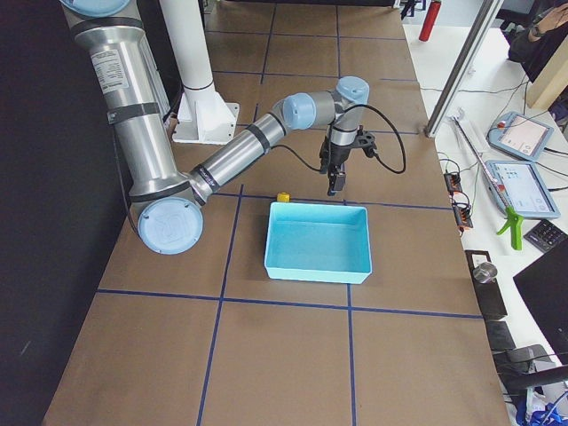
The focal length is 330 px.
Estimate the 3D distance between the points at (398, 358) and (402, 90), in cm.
127.0
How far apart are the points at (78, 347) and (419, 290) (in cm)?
103.6
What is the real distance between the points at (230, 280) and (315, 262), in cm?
28.5
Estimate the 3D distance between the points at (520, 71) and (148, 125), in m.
2.202
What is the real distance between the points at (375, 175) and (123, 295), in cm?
100.4
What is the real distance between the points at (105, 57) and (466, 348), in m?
1.121
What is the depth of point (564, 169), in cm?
147.0
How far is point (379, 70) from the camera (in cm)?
172.8
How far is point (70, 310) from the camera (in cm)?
107.1
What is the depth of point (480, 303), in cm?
103.8
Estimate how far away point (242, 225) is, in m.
1.180
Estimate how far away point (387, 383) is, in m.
0.890
